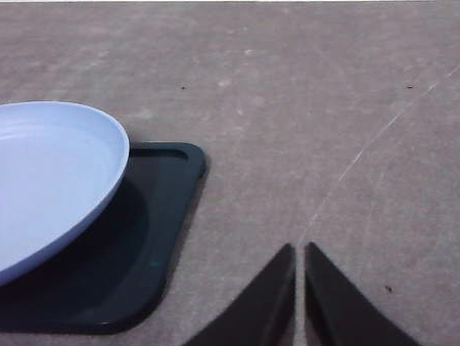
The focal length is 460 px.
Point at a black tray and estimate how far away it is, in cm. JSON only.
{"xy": [103, 283], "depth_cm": 25.6}
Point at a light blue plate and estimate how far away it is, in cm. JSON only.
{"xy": [45, 162], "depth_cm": 34.3}
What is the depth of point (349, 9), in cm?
66.9
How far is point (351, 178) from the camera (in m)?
0.339
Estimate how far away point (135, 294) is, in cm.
24.7
